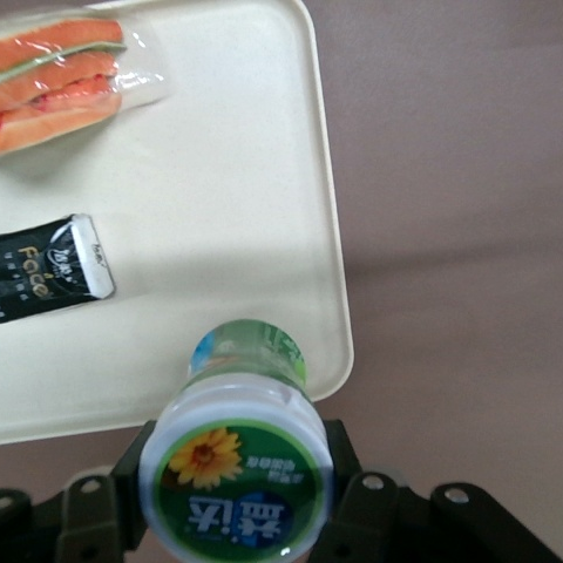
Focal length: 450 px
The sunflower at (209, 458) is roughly seventeen millimetres across.
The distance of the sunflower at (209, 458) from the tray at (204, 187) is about two hundred five millimetres.
